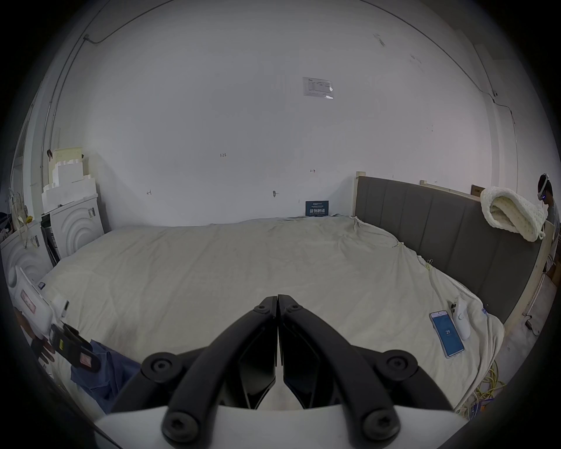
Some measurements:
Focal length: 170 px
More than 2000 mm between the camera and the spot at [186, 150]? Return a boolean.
false
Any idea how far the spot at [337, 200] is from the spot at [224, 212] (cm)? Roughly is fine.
approx. 84 cm
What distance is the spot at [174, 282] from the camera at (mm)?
approx. 472 mm
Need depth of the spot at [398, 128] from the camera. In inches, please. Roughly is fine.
approx. 41 in
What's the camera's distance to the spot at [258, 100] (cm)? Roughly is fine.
approx. 91 cm
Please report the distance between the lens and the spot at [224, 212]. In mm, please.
approx. 1133 mm
